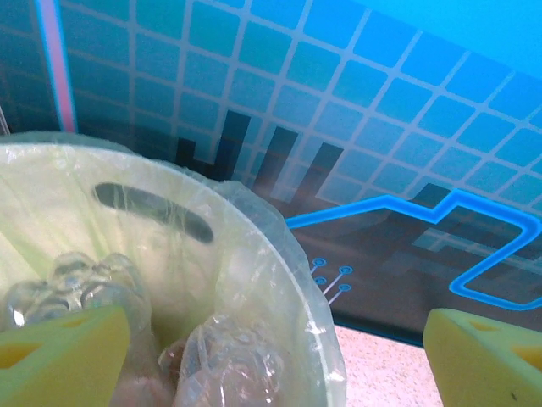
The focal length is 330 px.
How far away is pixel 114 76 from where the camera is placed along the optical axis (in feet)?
0.87

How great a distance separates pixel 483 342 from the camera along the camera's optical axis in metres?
0.07

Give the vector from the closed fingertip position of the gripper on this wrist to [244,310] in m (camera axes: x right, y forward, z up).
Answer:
(-0.019, 0.123, -0.036)

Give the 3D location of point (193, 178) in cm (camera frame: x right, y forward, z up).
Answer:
(-4.9, 20.9, 1.6)

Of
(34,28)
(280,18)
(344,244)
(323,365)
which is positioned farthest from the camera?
(344,244)

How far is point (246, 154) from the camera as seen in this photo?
30.8 cm

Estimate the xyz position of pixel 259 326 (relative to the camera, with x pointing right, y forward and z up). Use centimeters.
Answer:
(-0.7, 20.3, -7.6)

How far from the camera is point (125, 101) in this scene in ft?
0.92

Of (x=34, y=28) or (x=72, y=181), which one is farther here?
(x=34, y=28)

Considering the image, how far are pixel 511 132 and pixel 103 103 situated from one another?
339 mm

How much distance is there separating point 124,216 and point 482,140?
0.29 metres

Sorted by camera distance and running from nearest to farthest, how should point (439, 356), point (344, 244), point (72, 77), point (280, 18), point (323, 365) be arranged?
point (439, 356) → point (323, 365) → point (280, 18) → point (72, 77) → point (344, 244)

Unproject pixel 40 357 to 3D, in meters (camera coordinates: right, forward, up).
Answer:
(-0.045, 0.063, -0.030)

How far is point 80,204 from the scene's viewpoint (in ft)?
0.75

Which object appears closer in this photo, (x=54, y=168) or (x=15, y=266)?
(x=54, y=168)

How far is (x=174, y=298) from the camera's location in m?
0.29

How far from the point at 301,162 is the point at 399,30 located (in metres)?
0.13

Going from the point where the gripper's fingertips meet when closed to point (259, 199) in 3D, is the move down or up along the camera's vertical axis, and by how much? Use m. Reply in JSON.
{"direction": "up", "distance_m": 0.036}

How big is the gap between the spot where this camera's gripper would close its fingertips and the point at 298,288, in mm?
90

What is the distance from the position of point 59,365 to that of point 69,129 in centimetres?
30.1

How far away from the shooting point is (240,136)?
29.4cm

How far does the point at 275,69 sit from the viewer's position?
246 mm

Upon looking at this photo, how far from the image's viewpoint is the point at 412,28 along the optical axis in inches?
8.46

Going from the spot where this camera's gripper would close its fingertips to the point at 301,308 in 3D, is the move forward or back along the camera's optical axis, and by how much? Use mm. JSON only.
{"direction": "forward", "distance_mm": 85}

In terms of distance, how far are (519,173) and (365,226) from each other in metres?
0.15

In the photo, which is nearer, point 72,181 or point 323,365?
point 323,365

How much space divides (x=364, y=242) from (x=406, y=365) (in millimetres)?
259
